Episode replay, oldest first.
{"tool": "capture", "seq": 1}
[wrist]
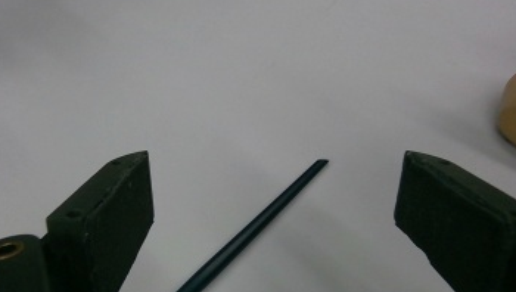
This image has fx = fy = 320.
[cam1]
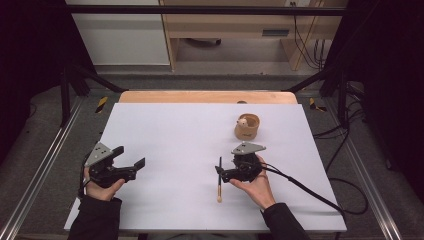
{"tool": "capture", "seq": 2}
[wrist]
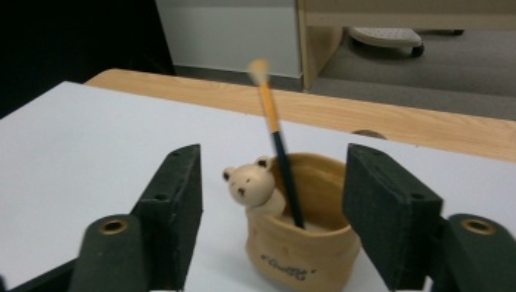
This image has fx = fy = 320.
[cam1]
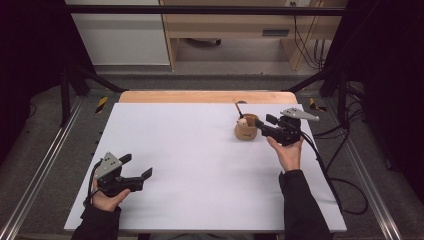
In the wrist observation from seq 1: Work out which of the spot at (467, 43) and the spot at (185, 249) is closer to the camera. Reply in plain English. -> The closer one is the spot at (185, 249).
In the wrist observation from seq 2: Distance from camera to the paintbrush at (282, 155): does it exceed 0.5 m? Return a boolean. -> False
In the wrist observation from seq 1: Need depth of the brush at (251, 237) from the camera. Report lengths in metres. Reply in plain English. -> Close to 0.162 m.
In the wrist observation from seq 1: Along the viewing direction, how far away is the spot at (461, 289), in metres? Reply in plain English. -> Looks like 0.078 m.
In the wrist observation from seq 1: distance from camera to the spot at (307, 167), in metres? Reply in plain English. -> 0.187 m.
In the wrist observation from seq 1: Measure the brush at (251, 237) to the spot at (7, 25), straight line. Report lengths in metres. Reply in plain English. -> It's about 0.298 m.
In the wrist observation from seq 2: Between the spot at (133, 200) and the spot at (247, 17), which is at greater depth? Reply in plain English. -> The spot at (247, 17).
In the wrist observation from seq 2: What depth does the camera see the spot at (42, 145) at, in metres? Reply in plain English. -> About 0.433 m.
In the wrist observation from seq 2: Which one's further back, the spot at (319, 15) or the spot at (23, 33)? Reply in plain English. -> The farther one is the spot at (319, 15).
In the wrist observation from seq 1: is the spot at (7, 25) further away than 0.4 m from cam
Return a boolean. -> False
